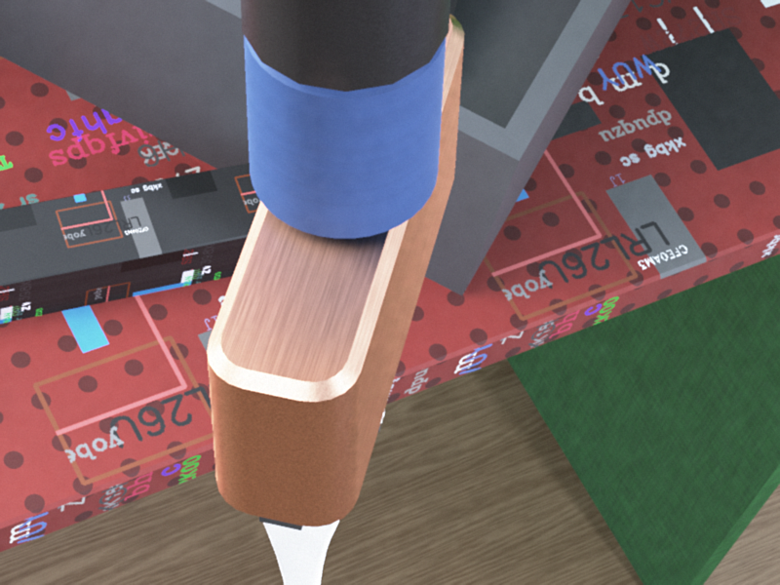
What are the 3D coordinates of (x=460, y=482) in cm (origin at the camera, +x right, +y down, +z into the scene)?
(5.9, 15.7, 178.1)

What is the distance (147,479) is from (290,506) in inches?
19.76

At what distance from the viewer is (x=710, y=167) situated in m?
1.177

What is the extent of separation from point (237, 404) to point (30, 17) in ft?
2.058

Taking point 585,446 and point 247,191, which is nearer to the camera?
point 247,191

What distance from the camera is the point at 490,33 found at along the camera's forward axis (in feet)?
3.916

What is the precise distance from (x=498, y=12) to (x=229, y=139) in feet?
0.652

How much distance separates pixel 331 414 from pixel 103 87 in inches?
25.00

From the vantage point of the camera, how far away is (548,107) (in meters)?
1.021

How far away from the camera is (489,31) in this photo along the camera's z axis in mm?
1194

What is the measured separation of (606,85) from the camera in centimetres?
119.4

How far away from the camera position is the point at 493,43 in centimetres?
119.0

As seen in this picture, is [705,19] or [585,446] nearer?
[705,19]

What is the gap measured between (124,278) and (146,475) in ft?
0.322

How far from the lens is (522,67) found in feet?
3.888

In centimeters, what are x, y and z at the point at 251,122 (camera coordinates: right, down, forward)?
(-3.3, -4.0, 50.5)

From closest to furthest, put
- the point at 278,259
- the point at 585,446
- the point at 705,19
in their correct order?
the point at 278,259
the point at 705,19
the point at 585,446

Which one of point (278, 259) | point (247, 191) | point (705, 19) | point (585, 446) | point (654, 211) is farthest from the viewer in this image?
point (585, 446)

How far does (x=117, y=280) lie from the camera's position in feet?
3.420

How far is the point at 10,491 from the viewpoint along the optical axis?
994 mm

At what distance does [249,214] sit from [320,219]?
550mm

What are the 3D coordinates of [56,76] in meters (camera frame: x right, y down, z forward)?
(-0.173, -0.112, 1.115)

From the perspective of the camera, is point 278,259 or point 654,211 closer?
point 278,259
